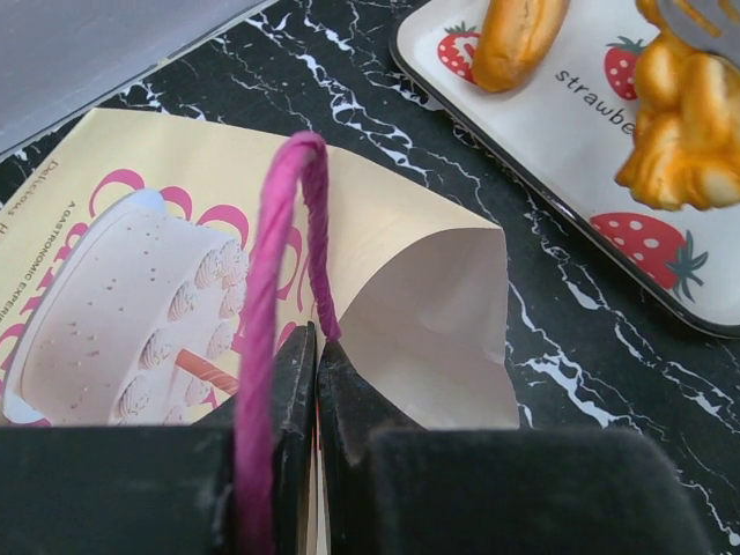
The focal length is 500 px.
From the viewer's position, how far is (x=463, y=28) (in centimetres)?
43.9

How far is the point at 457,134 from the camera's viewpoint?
408mm

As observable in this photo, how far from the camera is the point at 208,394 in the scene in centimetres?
16.8

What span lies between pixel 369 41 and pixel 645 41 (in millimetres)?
233

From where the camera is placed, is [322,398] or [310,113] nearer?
[322,398]

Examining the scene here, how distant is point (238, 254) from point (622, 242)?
30.1 cm

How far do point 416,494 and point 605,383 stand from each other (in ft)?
1.166

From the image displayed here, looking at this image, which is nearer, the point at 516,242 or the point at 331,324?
the point at 331,324

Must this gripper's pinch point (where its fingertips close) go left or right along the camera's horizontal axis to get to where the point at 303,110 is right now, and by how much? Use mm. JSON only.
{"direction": "left", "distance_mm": 39}

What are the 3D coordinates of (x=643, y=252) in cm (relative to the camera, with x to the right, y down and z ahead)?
(19.5, -1.8, 37.7)

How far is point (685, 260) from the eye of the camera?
0.377 metres

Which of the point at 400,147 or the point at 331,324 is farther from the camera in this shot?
the point at 400,147

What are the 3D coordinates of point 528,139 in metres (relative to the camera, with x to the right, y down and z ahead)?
(0.123, -0.108, 0.404)

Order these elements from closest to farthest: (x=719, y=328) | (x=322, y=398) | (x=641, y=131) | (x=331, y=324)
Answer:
1. (x=322, y=398)
2. (x=331, y=324)
3. (x=641, y=131)
4. (x=719, y=328)

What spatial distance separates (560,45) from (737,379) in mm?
290

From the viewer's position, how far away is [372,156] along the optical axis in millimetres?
397

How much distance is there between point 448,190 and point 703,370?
212 millimetres

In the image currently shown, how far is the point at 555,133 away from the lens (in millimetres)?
408

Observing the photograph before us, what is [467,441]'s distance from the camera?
0.035 m

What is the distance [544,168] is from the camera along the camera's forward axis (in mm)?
396

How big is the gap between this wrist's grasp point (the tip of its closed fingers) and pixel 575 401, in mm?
253

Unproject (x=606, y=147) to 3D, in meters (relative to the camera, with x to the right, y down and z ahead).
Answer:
(0.182, -0.101, 0.406)

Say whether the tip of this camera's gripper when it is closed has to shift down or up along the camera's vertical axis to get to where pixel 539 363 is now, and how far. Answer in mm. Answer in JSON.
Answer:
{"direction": "down", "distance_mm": 38}

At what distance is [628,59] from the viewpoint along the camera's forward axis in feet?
1.433

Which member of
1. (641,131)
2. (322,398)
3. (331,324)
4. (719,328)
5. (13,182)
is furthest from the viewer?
(13,182)

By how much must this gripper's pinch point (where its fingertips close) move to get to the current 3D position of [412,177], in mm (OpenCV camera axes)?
(48, -98, 245)
